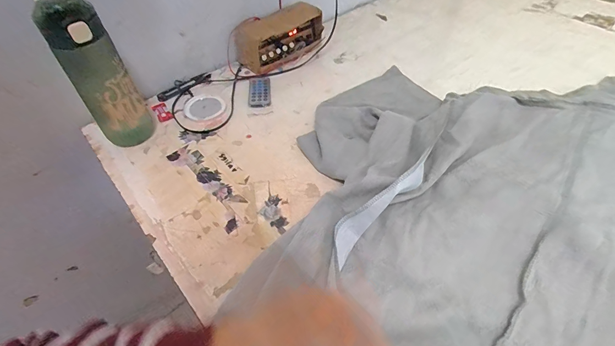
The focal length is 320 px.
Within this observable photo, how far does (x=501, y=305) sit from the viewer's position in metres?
0.313

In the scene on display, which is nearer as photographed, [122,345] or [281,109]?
[122,345]

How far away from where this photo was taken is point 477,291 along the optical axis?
1.054ft

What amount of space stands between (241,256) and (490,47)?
0.691 meters

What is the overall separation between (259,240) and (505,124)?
1.138 feet

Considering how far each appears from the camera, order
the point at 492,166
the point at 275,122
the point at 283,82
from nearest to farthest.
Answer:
the point at 492,166
the point at 275,122
the point at 283,82

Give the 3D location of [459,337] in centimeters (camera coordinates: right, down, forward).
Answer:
(14.4, 15.6, 30.9)

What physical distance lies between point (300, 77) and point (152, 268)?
43.5cm

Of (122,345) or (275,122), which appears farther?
(275,122)

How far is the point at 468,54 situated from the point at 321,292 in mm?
612

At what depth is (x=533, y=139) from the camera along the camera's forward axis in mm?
375

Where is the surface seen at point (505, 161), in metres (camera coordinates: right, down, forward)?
(0.224, -0.013, 0.368)

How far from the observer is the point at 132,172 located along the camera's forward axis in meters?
0.488

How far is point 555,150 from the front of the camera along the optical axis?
0.353 m

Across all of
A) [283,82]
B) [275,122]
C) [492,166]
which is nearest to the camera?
[492,166]

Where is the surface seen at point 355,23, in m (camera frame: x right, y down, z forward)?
(0.113, -0.358, 0.764)

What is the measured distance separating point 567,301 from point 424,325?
13.2cm

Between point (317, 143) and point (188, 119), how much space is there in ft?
0.792

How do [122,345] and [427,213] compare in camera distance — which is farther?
[427,213]

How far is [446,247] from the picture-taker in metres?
0.340

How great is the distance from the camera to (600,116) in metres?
0.362

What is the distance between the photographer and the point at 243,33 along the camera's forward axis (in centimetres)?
63.3

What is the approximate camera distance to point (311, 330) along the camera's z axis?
323 millimetres
